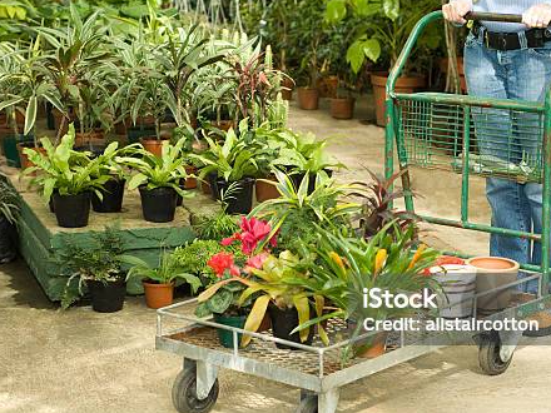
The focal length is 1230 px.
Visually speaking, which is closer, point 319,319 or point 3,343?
point 319,319

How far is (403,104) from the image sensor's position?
13.7 ft

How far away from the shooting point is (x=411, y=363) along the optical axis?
414 centimetres

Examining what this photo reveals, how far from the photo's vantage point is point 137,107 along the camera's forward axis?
210 inches

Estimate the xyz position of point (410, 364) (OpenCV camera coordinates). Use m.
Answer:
(0.45, 0.53, 4.13)

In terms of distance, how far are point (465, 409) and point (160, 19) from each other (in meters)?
3.76

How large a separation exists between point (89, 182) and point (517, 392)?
6.34ft

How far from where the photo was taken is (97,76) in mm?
5527

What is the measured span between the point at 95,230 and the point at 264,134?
87 cm

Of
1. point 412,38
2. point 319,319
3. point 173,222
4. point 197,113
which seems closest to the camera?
point 319,319

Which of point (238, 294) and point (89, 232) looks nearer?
point (238, 294)

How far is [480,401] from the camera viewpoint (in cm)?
377

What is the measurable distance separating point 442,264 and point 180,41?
245 centimetres

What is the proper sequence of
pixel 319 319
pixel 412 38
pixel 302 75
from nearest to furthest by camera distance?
1. pixel 319 319
2. pixel 412 38
3. pixel 302 75

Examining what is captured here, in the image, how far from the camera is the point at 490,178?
4.19 m

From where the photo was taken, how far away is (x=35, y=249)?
5.08m

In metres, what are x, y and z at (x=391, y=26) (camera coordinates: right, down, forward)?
(0.78, -1.21, 8.28)

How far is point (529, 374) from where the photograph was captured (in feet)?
13.1

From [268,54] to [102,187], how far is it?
4.16 feet

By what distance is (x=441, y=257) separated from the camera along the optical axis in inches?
156

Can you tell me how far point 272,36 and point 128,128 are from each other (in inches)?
128

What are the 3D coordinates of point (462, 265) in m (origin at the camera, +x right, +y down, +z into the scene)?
(0.59, 0.19, 3.86)
